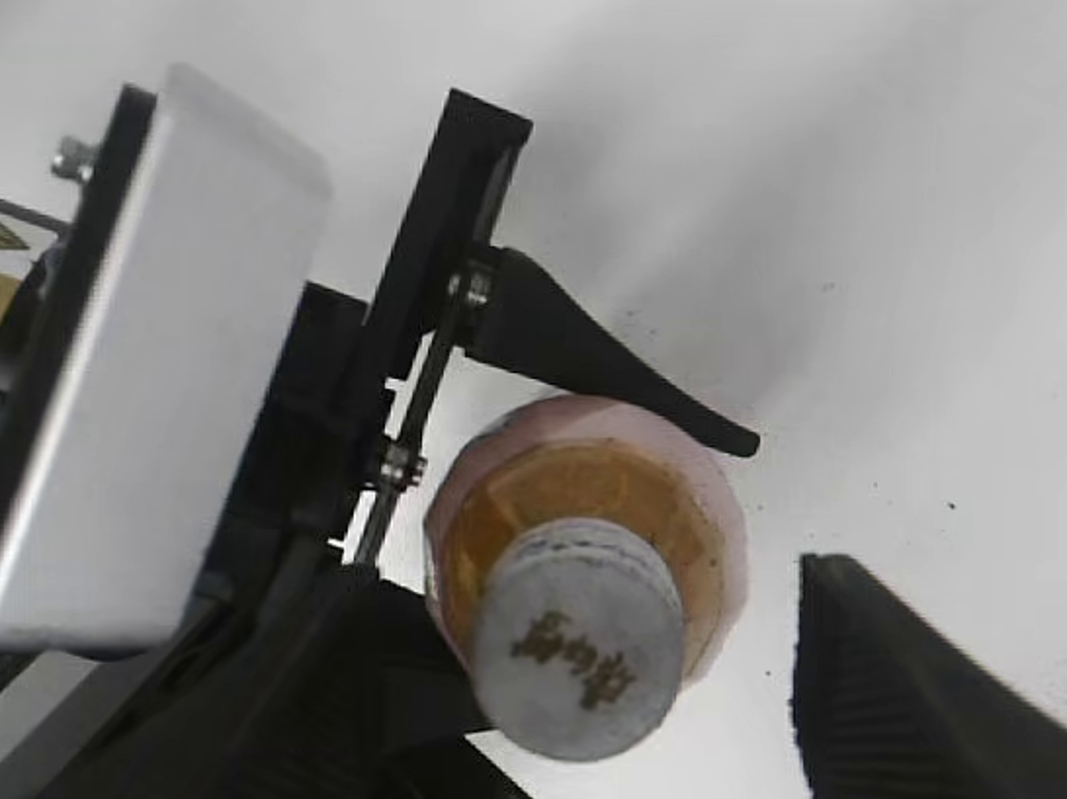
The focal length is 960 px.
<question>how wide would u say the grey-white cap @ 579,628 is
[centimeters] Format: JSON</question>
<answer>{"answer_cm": 2.9}</answer>
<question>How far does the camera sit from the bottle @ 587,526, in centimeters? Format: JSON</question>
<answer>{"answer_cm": 14.3}</answer>
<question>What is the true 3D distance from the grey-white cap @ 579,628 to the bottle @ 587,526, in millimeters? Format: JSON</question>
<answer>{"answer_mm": 18}</answer>
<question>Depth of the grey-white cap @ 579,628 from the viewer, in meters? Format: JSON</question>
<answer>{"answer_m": 0.131}</answer>
